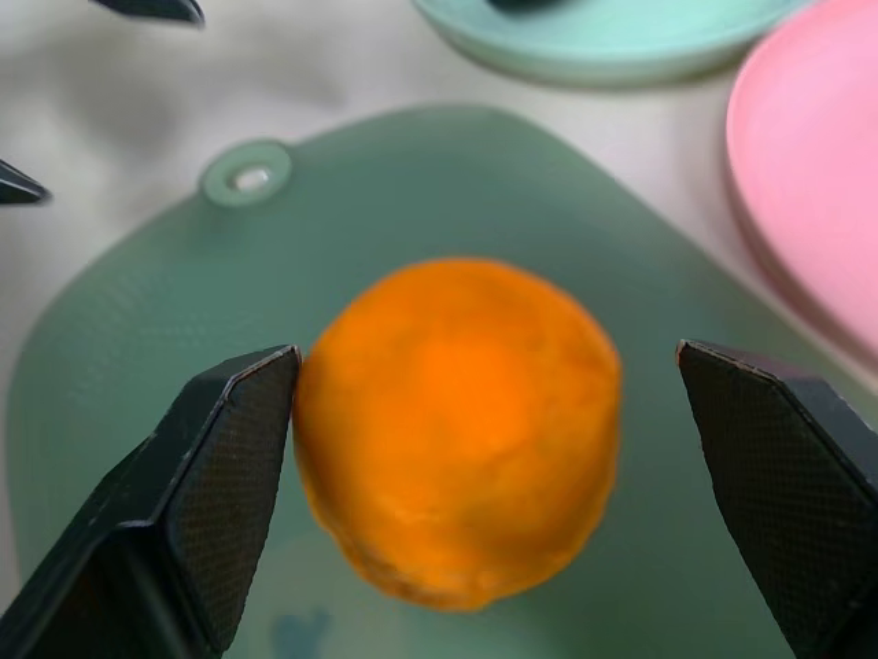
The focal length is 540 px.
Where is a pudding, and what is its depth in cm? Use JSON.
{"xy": [458, 424], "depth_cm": 8.2}
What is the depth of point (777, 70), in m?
0.20
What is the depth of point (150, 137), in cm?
23.1
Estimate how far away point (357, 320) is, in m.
0.10
